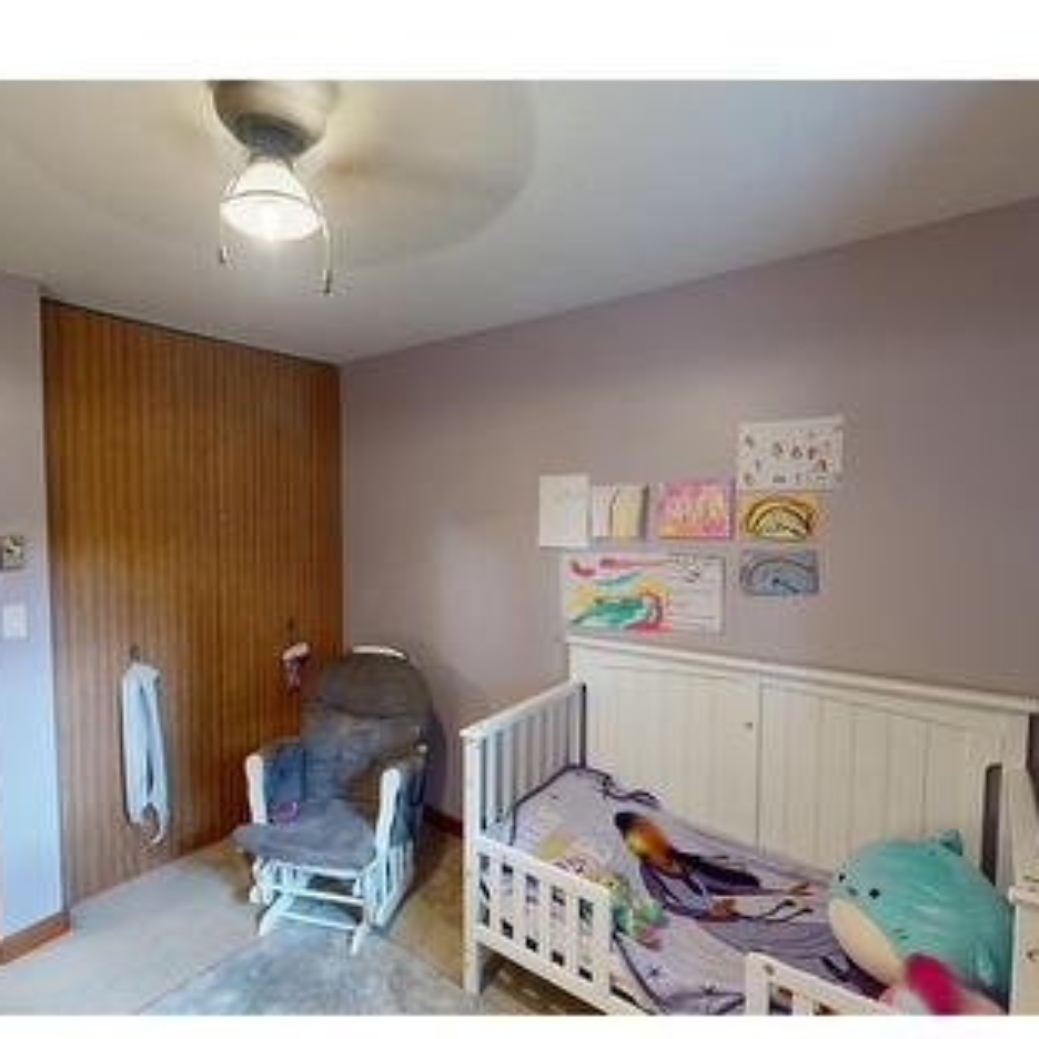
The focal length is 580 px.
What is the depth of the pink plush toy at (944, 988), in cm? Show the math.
Edges: (885, 994), (1004, 1012)
Physical span ≈ 24.5 cm
Apparent span = √((1004 - 885)² + (1012 - 994)²) = 120 px
Depth = focal length · physical span / apparent span = 580 · 24.5 / 120 = 118.4 cm
